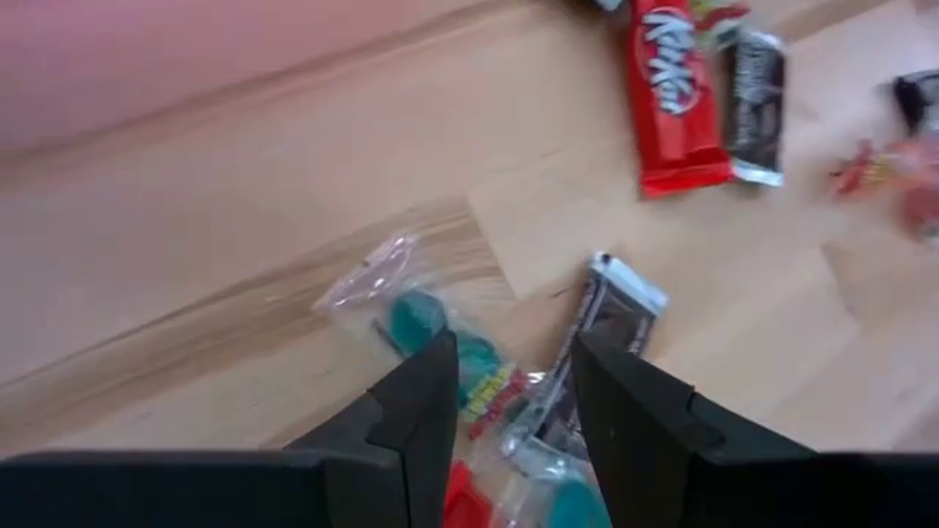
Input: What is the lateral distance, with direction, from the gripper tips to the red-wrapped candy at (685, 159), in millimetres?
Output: right by 70 millimetres
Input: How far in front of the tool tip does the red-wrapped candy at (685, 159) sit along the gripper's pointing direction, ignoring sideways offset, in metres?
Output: about 0.087 metres
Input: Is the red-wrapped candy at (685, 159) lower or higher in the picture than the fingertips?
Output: higher
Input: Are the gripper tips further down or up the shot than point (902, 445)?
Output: up
